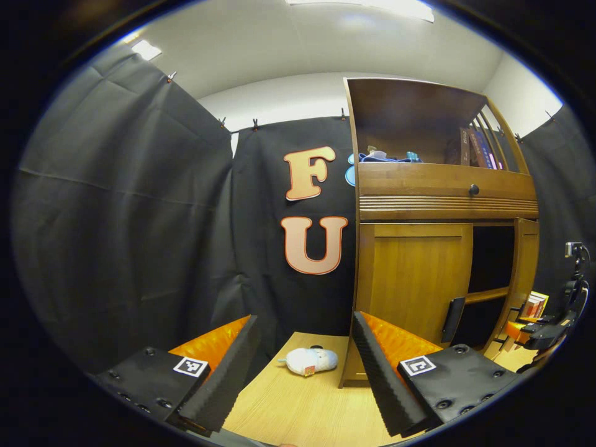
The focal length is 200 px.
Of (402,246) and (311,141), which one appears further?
(311,141)

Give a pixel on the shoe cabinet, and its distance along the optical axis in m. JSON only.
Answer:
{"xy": [443, 186], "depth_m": 0.367}

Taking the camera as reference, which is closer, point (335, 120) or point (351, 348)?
point (351, 348)

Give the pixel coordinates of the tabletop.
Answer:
(295, 410)

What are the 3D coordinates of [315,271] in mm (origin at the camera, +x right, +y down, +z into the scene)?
(86, 269, 947)

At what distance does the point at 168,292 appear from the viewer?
1.845 feet

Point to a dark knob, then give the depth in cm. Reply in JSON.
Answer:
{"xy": [472, 189], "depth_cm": 32.7}

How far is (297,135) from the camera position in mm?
1104

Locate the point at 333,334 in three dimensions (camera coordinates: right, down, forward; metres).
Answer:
(0.181, 0.669, 0.893)

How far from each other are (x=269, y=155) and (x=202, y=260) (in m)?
0.77

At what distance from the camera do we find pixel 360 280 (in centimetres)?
41.2

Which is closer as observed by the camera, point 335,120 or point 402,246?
point 402,246

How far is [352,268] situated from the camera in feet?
2.96

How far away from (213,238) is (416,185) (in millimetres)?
878

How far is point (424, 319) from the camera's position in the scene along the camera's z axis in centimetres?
35.5

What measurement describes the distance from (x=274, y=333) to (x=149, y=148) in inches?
46.68

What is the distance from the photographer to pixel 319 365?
52.1 cm

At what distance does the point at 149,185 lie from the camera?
0.54 meters

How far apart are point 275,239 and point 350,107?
0.78 meters

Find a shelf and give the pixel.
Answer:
(487, 294)

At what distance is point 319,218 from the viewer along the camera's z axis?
0.97 meters

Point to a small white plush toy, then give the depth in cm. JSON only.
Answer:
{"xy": [311, 361], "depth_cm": 52.7}
